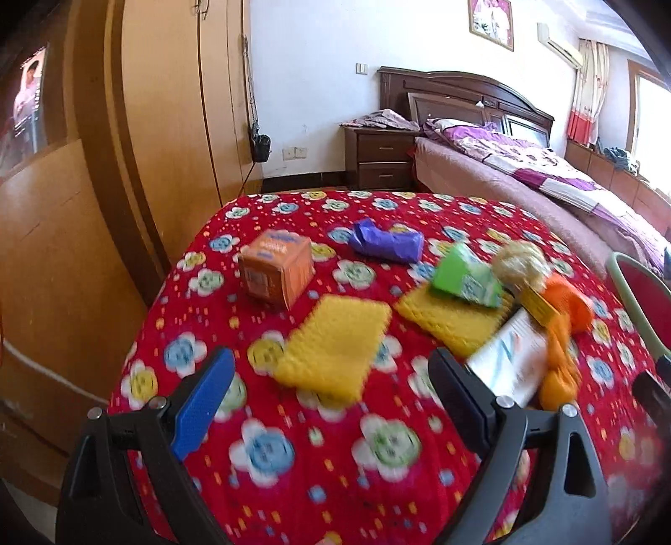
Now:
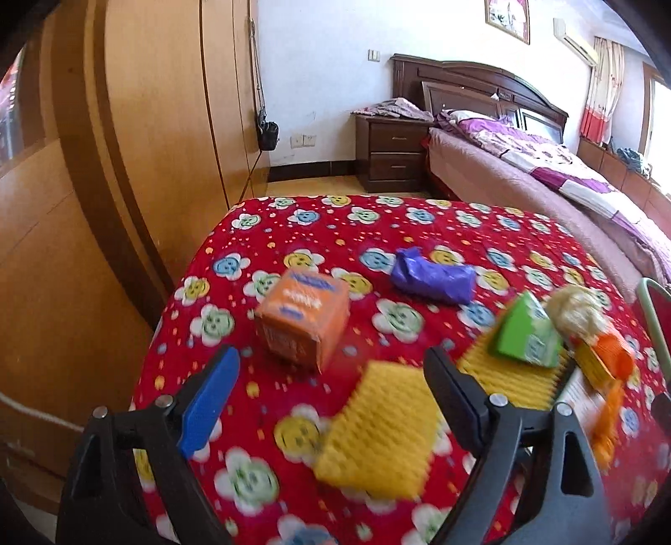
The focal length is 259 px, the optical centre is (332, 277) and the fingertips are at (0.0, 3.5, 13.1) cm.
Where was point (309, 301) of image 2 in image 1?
[278, 248]
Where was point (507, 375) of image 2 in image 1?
[446, 310]
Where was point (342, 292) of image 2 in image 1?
[303, 243]
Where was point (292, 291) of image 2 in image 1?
[266, 243]
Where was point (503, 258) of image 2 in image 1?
[458, 234]
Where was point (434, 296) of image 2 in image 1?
[386, 256]
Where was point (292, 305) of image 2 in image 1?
[265, 251]
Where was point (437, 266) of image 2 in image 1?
[389, 233]
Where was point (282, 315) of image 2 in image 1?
[257, 256]
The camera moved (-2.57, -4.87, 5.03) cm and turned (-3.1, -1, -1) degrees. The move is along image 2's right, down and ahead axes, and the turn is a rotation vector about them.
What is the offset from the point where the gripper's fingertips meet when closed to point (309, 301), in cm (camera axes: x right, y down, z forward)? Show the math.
Match in image 1: (278, 248)
Lens distortion: small
Corrected for the turn = (278, 248) rotated by (3.1, 1, 1) degrees = (283, 233)
Parallax in y = 233 - 301 = -68 px
Pixels from centre = 233 - 277 = -44 px
Depth = (focal length · move down - pixels from centre · move ahead) / parallax = (259 · (-4.87) - (-44) · 5.03) / (-68) = (-1261.33 - (-221.32)) / (-68) = -1040.01 / (-68) = 15.3 cm
Right of the camera = (x - centre x) · depth / focal length = (309 - 332) · 15.3 / 259 = -1.4 cm
Down from the camera = (y - centre y) · depth / focal length = (301 - 277) · 15.3 / 259 = 1.4 cm
From the fingertips = (right, down, depth) - fingertips = (-1.4, 1.4, 15.3) - (0.0, 3.5, 13.1) = (-1.4, -2.1, 2.2) cm
Between the fingers? no
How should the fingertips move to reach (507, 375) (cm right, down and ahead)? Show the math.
Match in image 1: (446, 310)
Lens distortion: too large to triangulate
Depth ≈ 13.6 cm
Right of the camera ≈ 11.8 cm
Down from the camera ≈ 6.6 cm
From the fingertips = (right, down, depth) - fingertips = (11.8, 6.6, 13.6) - (0.0, 3.5, 13.1) = (11.8, 3.1, 0.5) cm
Between the fingers? no
